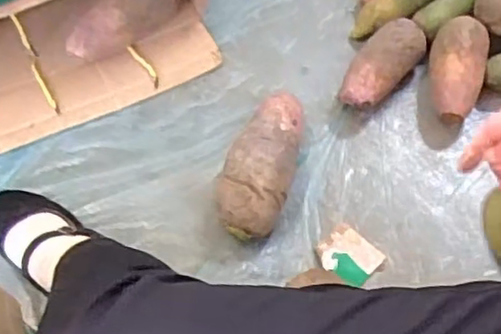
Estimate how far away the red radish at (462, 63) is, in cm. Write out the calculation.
Opposite edges: (465, 15), (447, 125)
Physical size ≈ 14.4 cm
Apparent size = √((465 - 447)² + (125 - 15)²) = 111 px
Focal length ≈ 640 px
Depth = focal length · physical size / apparent size = 640 · 14.4 / 111 = 83.0 cm
